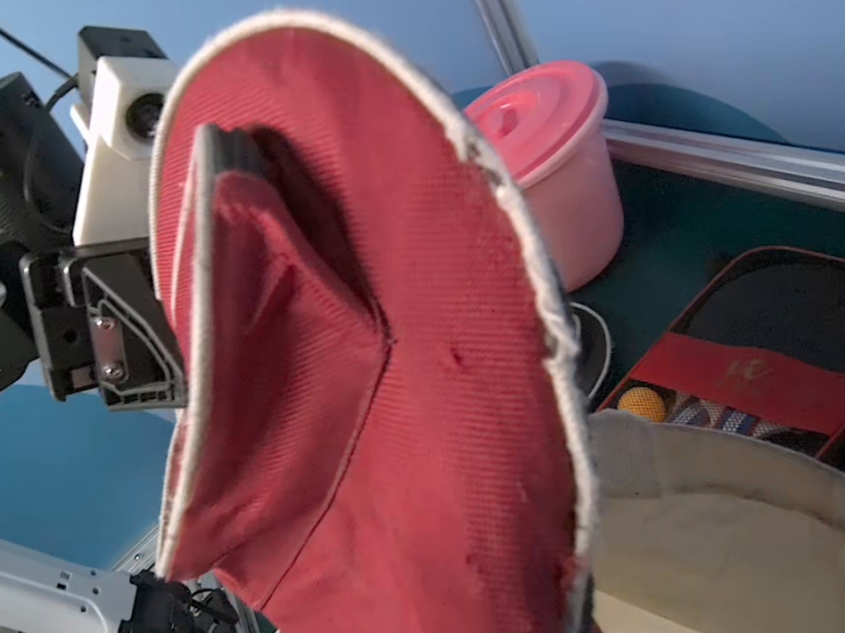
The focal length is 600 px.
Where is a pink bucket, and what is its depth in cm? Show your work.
Pixel: (538, 113)
Edges: (521, 73), (618, 244)
Apparent span = √((618 - 521)² + (244 - 73)²) = 197 px
Actual span ≈ 21.9 cm
Distance = focal length · actual span / apparent span = 600 · 21.9 / 197 = 66.7 cm
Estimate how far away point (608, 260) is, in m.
0.698
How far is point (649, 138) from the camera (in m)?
0.709
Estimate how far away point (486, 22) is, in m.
0.811
